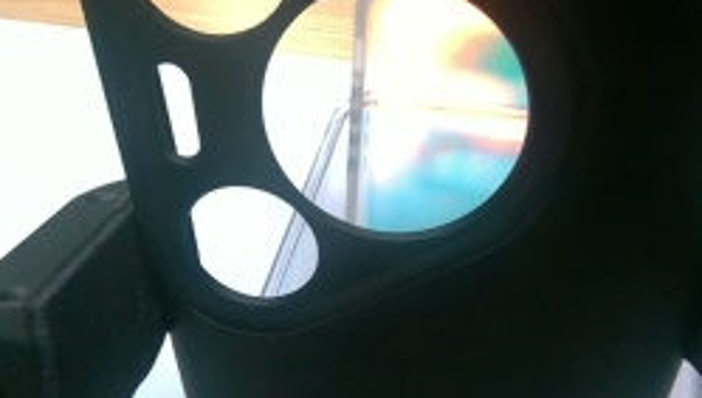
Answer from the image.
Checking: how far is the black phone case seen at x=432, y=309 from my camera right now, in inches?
3.1 in.
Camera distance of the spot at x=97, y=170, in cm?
28.4 cm.
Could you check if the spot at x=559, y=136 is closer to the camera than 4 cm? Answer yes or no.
No.
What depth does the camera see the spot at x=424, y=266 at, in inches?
3.0 in.
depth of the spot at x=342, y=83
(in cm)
29.4 cm.
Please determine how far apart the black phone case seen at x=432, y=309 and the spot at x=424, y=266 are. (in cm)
0.6 cm.
